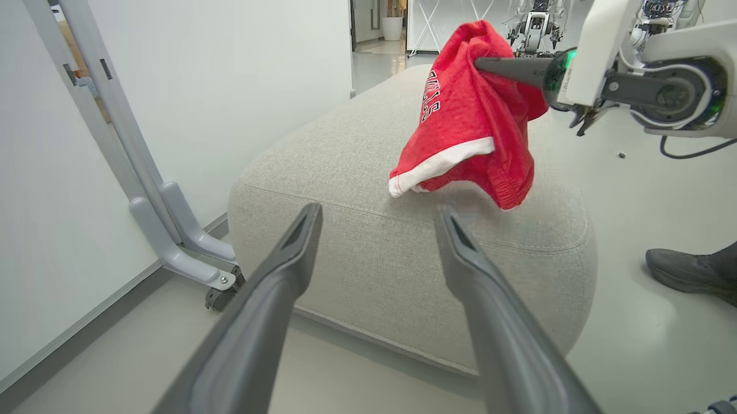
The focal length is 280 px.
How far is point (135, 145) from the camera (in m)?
0.57
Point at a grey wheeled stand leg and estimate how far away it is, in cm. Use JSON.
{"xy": [156, 232], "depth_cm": 64.4}
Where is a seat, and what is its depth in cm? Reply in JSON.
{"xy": [373, 259], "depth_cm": 37.9}
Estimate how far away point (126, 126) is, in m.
0.55
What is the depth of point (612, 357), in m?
0.53
